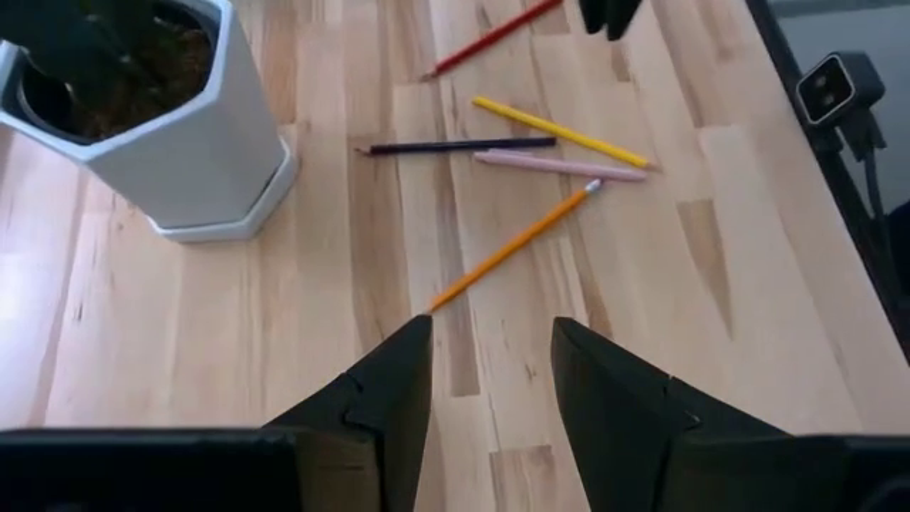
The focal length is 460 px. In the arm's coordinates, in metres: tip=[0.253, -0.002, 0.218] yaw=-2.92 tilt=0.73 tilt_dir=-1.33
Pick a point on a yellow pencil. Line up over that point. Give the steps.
Yellow pencil: pixel (501, 108)
Going straight down, the gripper lands at: (480, 409)
Gap right in the picture: about 0.023 m
Gap up in the picture: about 0.257 m
Picture right, in the arm's axes = (cos(yaw), sin(yaw)) = (cos(-2.92), sin(-2.92)) = (-0.976, -0.220)
Picture up, in the arm's axes = (-sin(yaw), cos(yaw)) = (0.220, -0.976)
Move = gap right * picture right + gap up * picture up = 0.023 * (-0.976, -0.220) + 0.257 * (0.220, -0.976) = (0.034, -0.256) m
Target = tip + move = (0.253, -0.002) + (0.034, -0.256) = (0.287, -0.258) m
Distance to move = sqrt(0.034^2 + (-0.256)^2) = 0.258 m
Lined up to begin with (within 0.02 m)? 0.258 >= 0.02, so no
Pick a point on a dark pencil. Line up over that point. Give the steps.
Dark pencil: pixel (535, 141)
Going straight down, the gripper lands at: (480, 409)
Gap right in the picture: about 0.052 m
Gap up in the picture: about 0.223 m
Picture right, in the arm's axes = (cos(yaw), sin(yaw)) = (cos(-2.92), sin(-2.92)) = (-0.976, -0.220)
Picture up, in the arm's axes = (-sin(yaw), cos(yaw)) = (0.220, -0.976)
Move = gap right * picture right + gap up * picture up = 0.052 * (-0.976, -0.220) + 0.223 * (0.220, -0.976) = (-0.002, -0.229) m
Target = tip + move = (0.253, -0.002) + (-0.002, -0.229) = (0.251, -0.231) m
Distance to move = sqrt((-0.002)^2 + (-0.229)^2) = 0.229 m
Lined up to begin with (within 0.02 m)? 0.229 >= 0.02, so no
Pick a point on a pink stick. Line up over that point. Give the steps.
Pink stick: pixel (498, 157)
Going straight down, the gripper lands at: (480, 409)
Gap right in the picture: about 0.019 m
Gap up in the picture: about 0.208 m
Picture right, in the arm's axes = (cos(yaw), sin(yaw)) = (cos(-2.92), sin(-2.92)) = (-0.976, -0.220)
Picture up, in the arm's axes = (-sin(yaw), cos(yaw)) = (0.220, -0.976)
Move = gap right * picture right + gap up * picture up = 0.019 * (-0.976, -0.220) + 0.208 * (0.220, -0.976) = (0.027, -0.207) m
Target = tip + move = (0.253, -0.002) + (0.027, -0.207) = (0.280, -0.209) m
Distance to move = sqrt(0.027^2 + (-0.207)^2) = 0.209 m
Lined up to begin with (within 0.02 m)? 0.209 >= 0.02, so no
